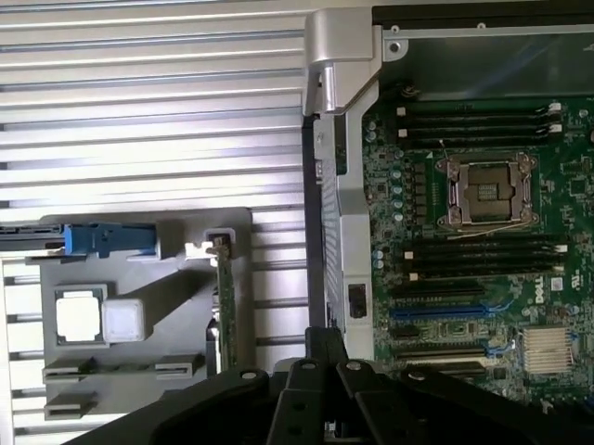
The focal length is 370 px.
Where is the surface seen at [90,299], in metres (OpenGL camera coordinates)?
(-0.204, -0.072, -0.358)

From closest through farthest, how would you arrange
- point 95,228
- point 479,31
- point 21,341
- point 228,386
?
point 228,386 < point 479,31 < point 95,228 < point 21,341

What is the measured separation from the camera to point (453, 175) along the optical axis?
1.155 ft

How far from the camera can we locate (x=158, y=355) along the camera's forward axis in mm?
374

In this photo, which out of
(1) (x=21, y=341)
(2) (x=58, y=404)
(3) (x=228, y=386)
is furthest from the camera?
(1) (x=21, y=341)

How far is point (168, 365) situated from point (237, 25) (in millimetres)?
347

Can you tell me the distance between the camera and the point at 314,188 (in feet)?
1.17

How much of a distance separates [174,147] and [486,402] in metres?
0.36

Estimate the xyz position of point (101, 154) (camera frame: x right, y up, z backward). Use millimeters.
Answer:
(-203, 75, -377)

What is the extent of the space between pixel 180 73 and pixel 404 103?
0.747 feet

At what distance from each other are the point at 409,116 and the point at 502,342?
24.1 cm

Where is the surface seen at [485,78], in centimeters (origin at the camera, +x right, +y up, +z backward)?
(15.9, 12.5, -30.7)

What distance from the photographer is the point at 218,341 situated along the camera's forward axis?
300 millimetres

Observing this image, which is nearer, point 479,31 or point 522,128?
point 479,31

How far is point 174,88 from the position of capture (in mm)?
376

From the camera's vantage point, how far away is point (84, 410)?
1.178ft

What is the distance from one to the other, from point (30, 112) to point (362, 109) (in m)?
0.35

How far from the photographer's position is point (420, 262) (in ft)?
1.16

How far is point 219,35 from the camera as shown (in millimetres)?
374

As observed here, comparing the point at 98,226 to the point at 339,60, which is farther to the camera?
the point at 98,226

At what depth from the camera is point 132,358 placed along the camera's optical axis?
37.4 centimetres

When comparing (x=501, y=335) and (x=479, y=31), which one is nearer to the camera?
(x=479, y=31)

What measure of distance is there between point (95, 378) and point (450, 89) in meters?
0.45
